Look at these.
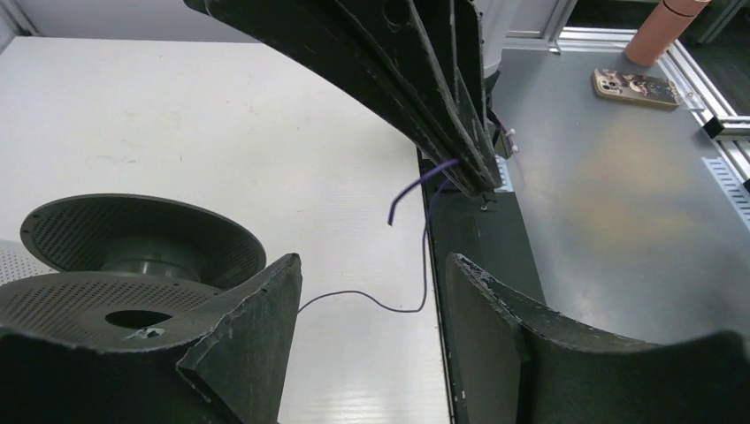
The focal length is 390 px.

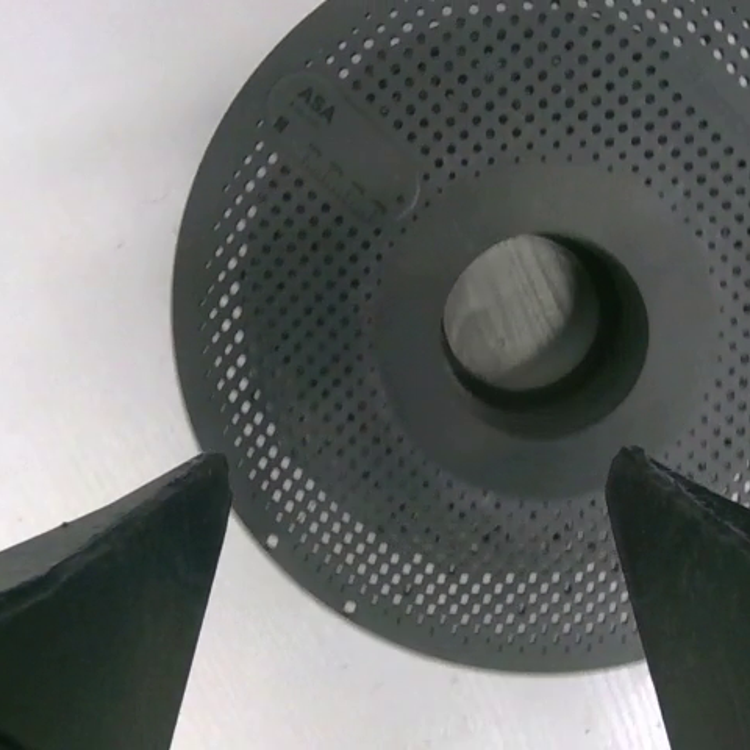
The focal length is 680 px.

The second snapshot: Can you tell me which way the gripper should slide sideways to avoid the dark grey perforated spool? Left
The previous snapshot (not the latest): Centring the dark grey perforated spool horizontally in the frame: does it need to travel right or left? Right
